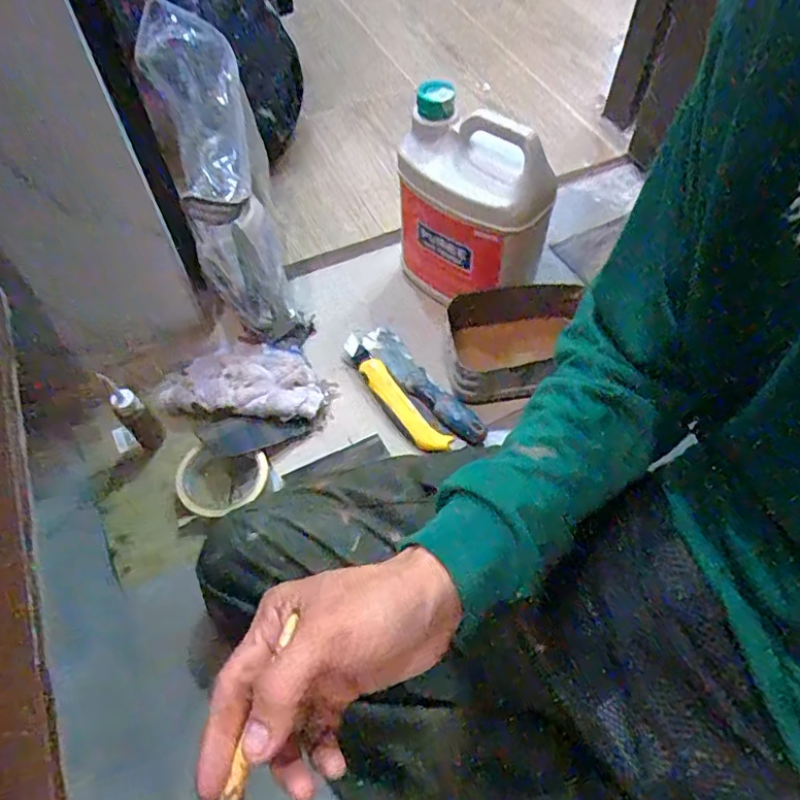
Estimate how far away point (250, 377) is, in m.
0.682
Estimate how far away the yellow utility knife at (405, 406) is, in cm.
68.6
